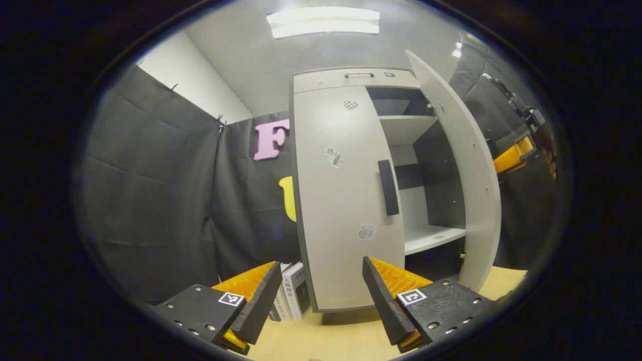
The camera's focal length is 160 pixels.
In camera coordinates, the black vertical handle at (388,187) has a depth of 14 in.
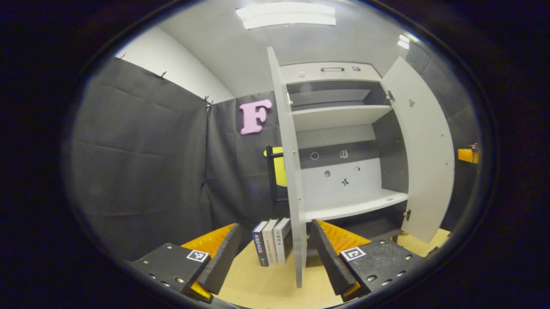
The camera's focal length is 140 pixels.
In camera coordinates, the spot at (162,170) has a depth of 26 in.
